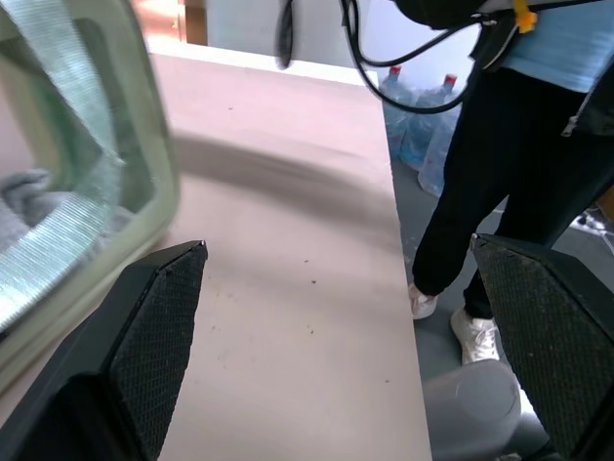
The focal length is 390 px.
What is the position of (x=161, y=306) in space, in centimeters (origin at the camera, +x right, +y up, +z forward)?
(-2.8, -1.4, 7.3)

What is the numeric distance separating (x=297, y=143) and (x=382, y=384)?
0.28 m

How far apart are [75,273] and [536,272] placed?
0.20m

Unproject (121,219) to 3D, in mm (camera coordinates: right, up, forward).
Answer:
(-105, 6, 216)

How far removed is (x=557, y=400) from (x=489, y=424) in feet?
1.11

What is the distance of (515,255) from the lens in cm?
8.4

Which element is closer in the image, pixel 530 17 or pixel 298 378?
pixel 298 378

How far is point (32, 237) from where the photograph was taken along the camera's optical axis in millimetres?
171

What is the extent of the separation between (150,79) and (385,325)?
196 millimetres

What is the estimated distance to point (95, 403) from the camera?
5.8 cm

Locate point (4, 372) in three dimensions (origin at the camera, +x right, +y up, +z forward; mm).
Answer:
(-137, -65, 171)

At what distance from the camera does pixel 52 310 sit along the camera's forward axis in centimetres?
18.5

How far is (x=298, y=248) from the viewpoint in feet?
0.92

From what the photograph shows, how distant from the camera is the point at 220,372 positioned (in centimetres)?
19.4

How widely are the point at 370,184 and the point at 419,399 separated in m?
0.21

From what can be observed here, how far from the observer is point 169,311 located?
0.251ft

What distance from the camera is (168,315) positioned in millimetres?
76

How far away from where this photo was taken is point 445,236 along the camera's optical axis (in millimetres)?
924

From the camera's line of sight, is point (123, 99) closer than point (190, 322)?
No

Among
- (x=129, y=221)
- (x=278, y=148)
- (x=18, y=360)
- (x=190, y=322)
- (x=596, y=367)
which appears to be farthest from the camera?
(x=278, y=148)

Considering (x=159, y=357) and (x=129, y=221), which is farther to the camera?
(x=129, y=221)

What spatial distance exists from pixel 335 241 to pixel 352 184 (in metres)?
0.09

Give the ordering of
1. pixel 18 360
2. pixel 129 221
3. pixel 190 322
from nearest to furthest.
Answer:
pixel 190 322 < pixel 18 360 < pixel 129 221
